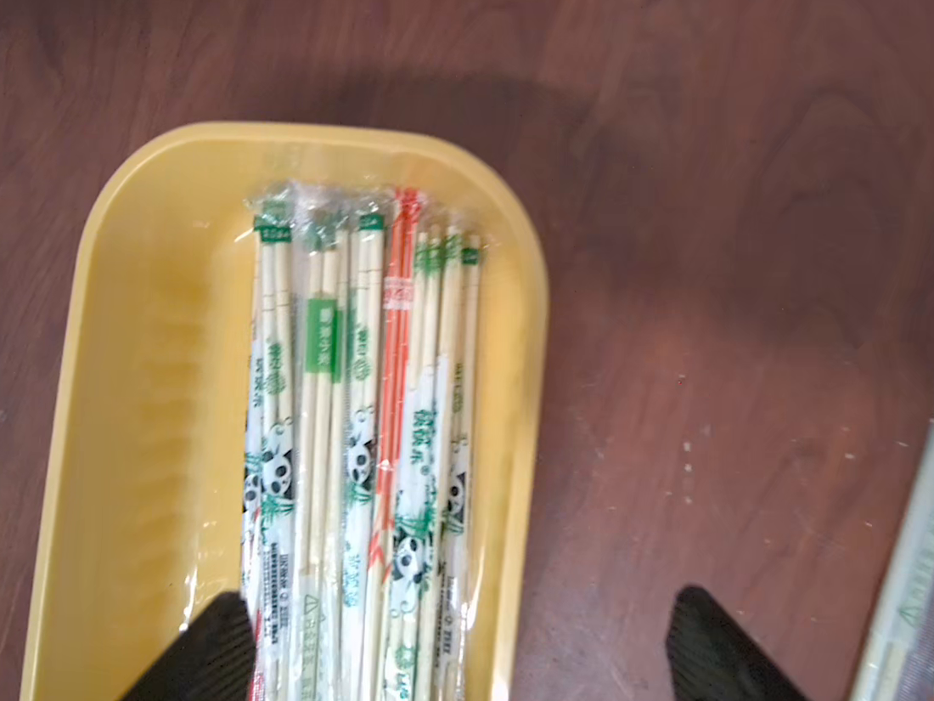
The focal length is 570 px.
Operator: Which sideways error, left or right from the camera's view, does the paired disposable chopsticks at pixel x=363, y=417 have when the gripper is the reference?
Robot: left
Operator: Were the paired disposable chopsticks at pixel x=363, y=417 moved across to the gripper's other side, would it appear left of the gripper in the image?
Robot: no
